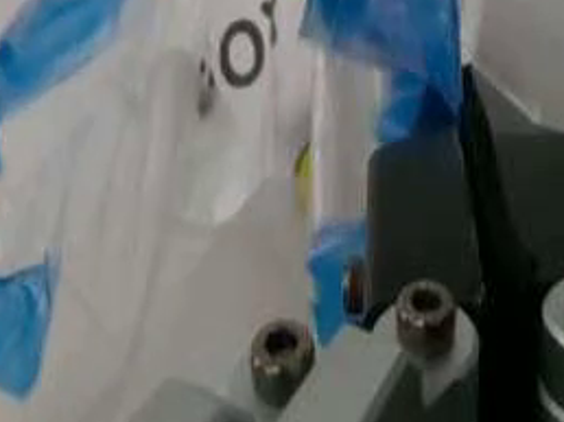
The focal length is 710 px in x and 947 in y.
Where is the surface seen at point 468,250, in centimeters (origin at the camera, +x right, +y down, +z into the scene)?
(2.7, 0.4, 10.0)

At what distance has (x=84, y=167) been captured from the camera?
25.65 inches

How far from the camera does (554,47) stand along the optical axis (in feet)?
1.398

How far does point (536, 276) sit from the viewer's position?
94 mm

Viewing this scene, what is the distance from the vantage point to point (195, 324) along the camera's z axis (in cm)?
61.7

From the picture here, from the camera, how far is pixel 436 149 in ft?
0.400

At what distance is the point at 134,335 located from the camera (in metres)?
0.662

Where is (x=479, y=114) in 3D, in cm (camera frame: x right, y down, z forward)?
(3.7, -1.3, 12.7)

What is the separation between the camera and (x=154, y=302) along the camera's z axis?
0.641m

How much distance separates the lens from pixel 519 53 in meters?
0.438

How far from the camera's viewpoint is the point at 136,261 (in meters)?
0.638
